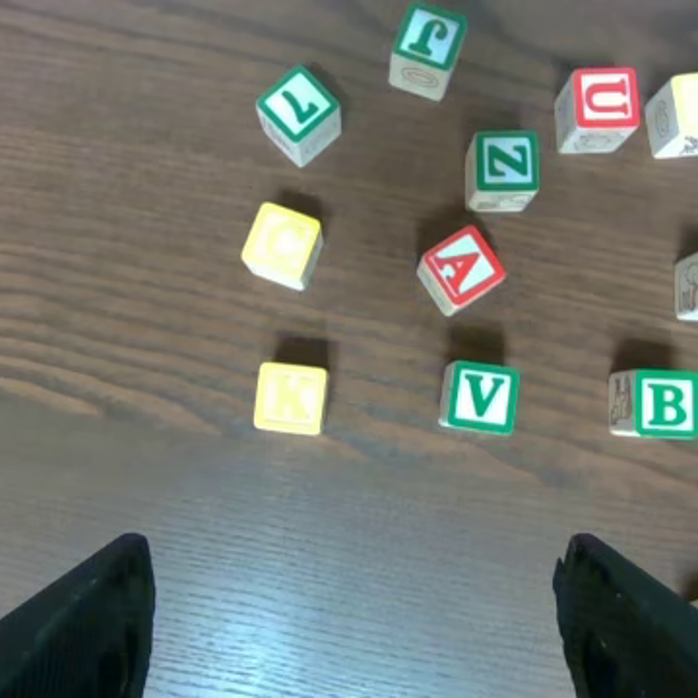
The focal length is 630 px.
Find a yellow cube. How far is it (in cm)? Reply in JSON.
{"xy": [291, 394], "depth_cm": 28.5}
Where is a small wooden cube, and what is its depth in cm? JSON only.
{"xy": [299, 107], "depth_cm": 29.8}
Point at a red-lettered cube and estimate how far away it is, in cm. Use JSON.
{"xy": [458, 264], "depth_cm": 29.0}
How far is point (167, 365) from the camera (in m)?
0.316
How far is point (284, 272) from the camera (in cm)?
29.2
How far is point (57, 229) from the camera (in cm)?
32.4
